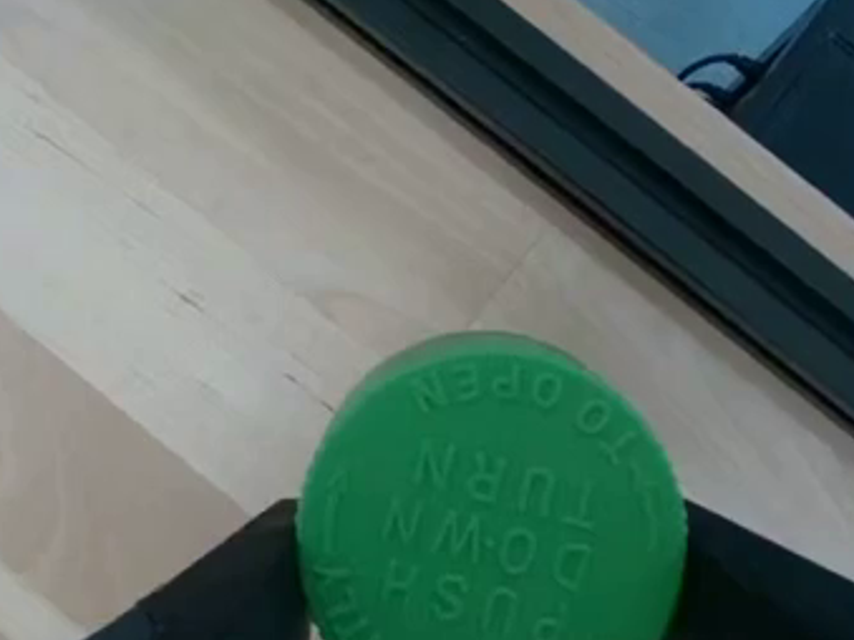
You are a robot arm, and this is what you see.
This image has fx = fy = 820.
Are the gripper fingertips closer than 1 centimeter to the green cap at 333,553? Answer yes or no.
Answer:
no
